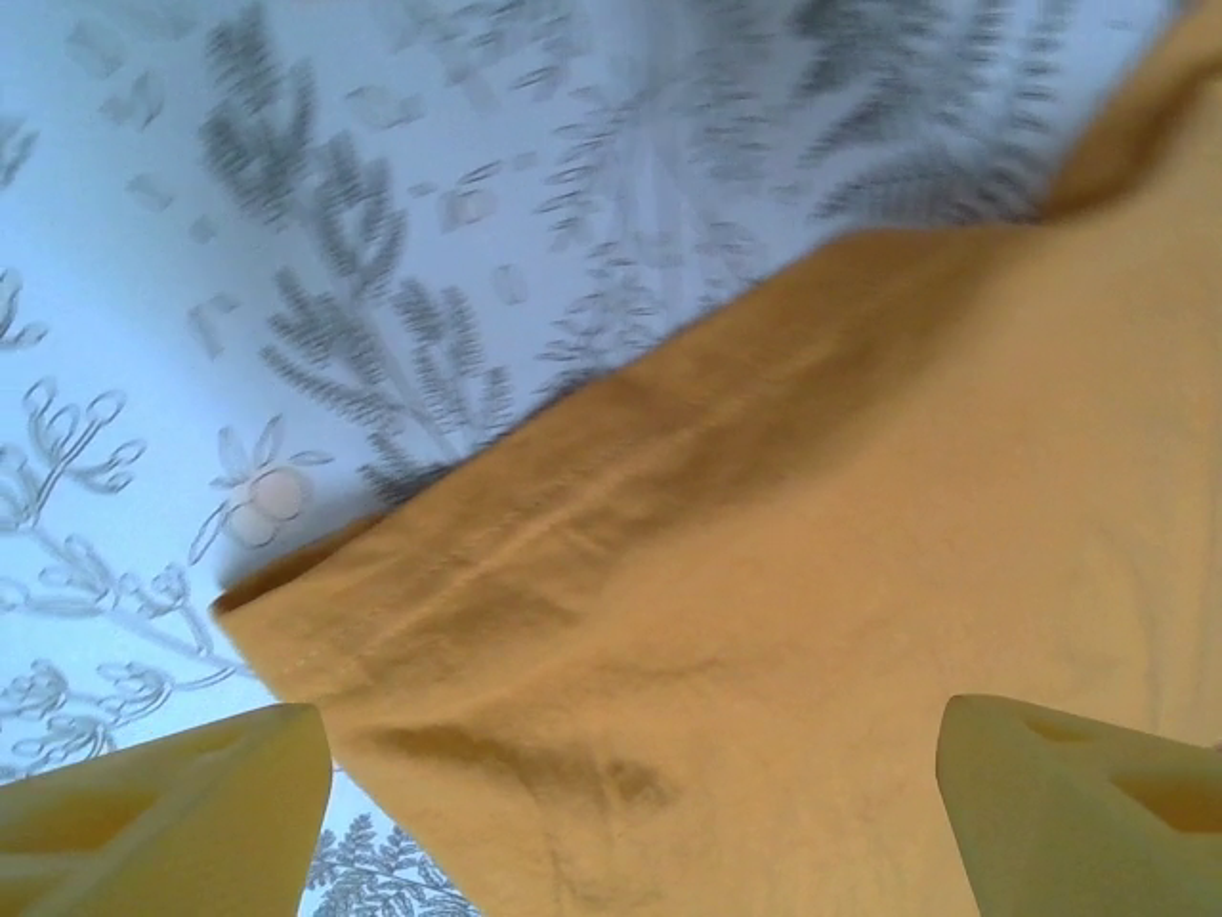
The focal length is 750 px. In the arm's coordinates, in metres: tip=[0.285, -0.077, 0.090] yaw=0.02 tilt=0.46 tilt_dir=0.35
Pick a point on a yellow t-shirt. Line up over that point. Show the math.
Yellow t-shirt: at (764, 612)
Where the gripper would land: (483, 530)
Error right in the picture ≈ 0.075 m
Error up in the picture ≈ -0.040 m
Picture right, in the arm's axes = (cos(yaw), sin(yaw)) = (cos(0.02), sin(0.02)) = (1.000, 0.020)
Picture up, in the arm's axes = (-sin(yaw), cos(yaw)) = (-0.020, 1.000)
Move = error right * picture right + error up * picture up = 0.075 * (1.000, 0.020) + (-0.040) * (-0.020, 1.000) = (0.076, -0.038) m
Goal = tip + move = (0.285, -0.077) + (0.076, -0.038) = (0.361, -0.115) m
Distance to move = sqrt(0.076^2 + (-0.038)^2) = 0.085 m
Lined up to begin with (within 0.02 m)? 0.085 >= 0.02, so no
